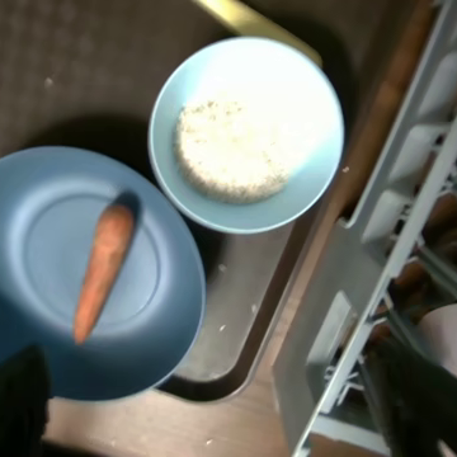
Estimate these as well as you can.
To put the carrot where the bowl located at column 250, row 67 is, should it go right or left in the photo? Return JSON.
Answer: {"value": "right"}
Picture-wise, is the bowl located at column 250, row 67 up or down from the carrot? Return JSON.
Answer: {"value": "up"}
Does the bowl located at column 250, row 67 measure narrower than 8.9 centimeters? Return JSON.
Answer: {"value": false}
